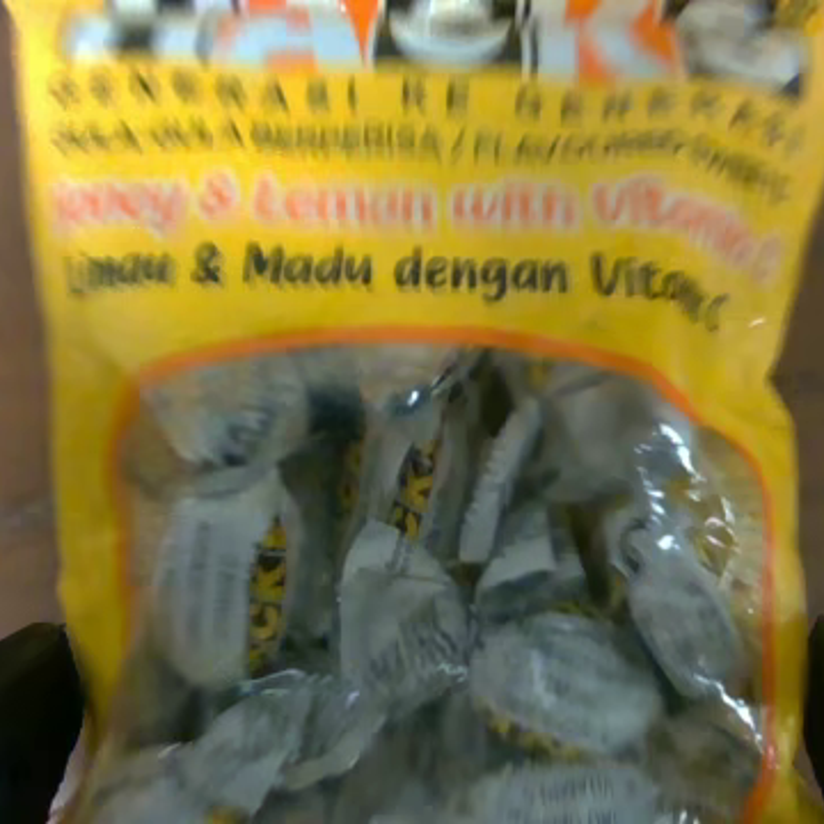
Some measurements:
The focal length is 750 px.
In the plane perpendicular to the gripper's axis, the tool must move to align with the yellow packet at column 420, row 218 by 0.1 centimeters to the left and 5.6 centimeters up.
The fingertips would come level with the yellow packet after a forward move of 1.3 centimeters.
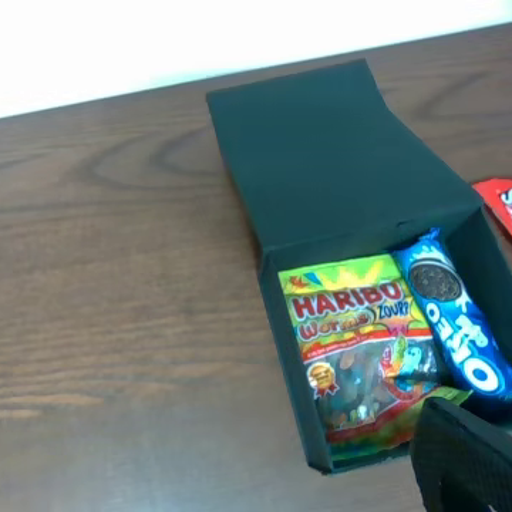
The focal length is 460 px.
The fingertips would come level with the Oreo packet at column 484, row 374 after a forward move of 23.6 centimeters.
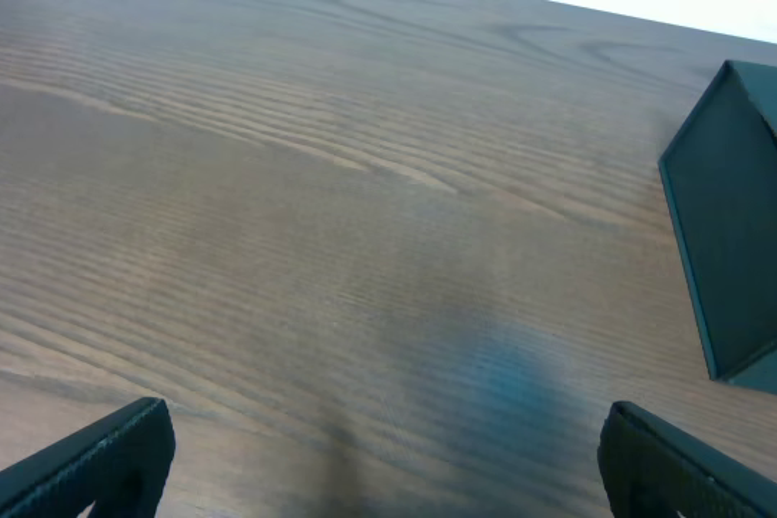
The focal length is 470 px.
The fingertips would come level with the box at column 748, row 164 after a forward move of 17.5 centimeters.
